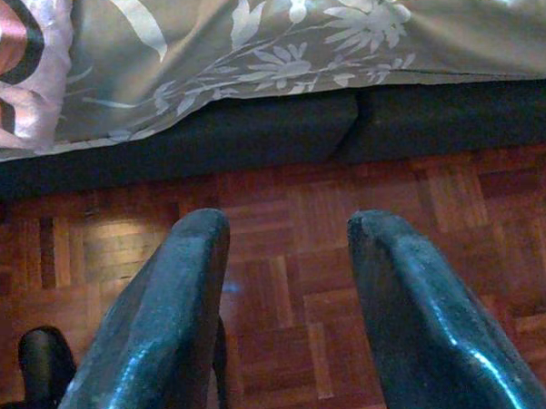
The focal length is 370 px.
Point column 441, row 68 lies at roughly 41.4 cm from the camera.
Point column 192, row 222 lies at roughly 8.0 cm from the camera.
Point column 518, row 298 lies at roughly 74.1 cm from the camera.
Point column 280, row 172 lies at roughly 73.2 cm from the camera.
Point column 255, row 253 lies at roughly 70.1 cm from the camera.
